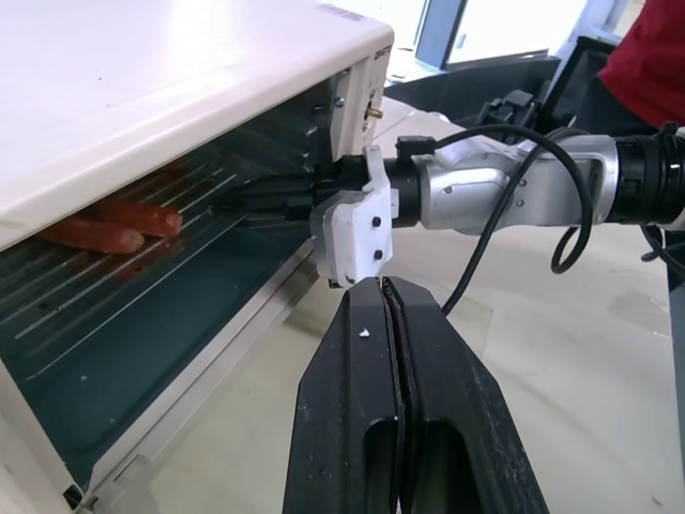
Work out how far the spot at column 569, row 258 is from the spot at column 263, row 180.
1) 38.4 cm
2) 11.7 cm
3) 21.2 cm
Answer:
3) 21.2 cm
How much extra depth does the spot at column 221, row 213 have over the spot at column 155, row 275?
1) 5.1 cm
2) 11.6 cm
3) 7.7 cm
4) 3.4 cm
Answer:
1) 5.1 cm
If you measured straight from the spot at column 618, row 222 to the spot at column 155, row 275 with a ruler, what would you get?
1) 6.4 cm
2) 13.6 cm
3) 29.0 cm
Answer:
3) 29.0 cm
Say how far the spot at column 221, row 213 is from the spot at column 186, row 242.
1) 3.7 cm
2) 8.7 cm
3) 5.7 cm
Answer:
1) 3.7 cm
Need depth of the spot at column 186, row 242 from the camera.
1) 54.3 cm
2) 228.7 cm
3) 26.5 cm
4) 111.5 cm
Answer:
3) 26.5 cm
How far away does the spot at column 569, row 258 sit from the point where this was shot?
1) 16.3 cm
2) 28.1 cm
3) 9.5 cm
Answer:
2) 28.1 cm
